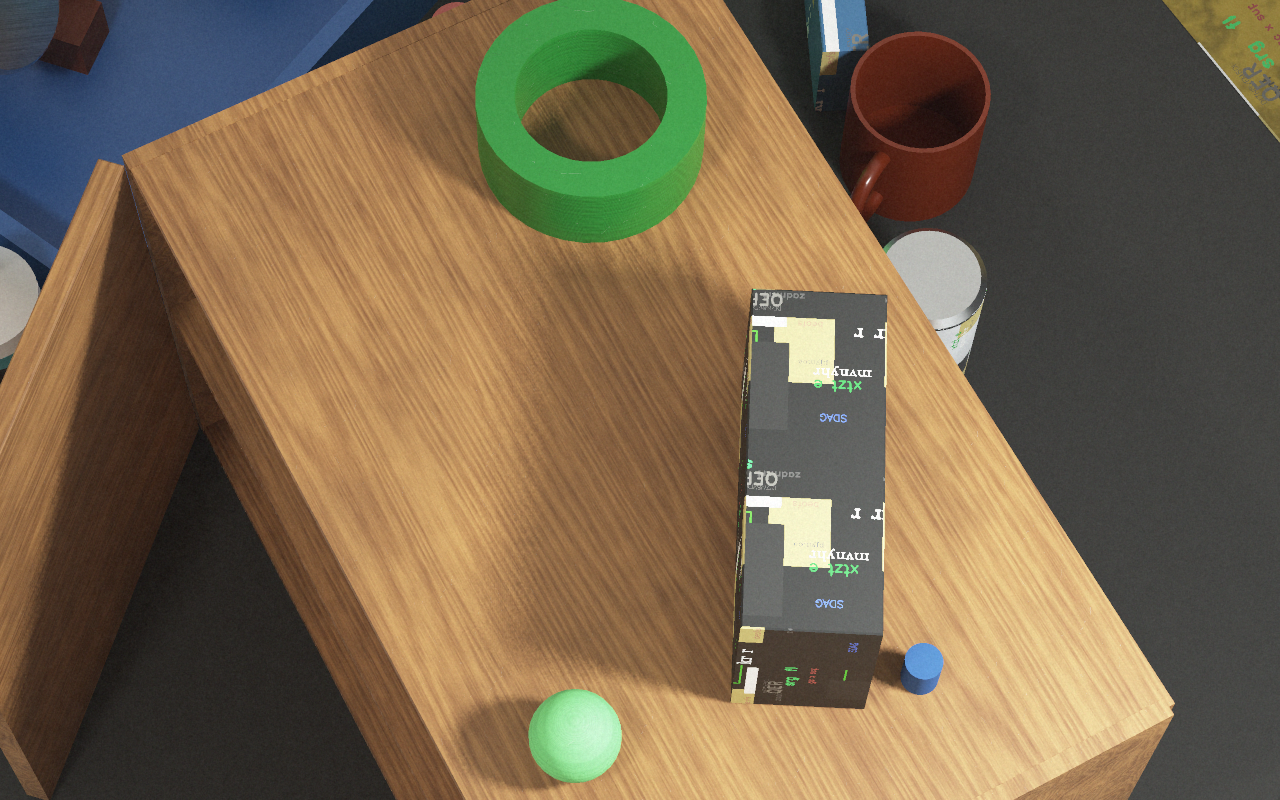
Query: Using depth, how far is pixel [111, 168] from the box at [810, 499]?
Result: 42 cm
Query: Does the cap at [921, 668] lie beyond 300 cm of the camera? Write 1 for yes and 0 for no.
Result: 0
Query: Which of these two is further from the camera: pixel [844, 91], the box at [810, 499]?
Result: pixel [844, 91]
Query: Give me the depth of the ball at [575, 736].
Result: 135 cm
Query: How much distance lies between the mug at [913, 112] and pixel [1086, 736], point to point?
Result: 62 cm
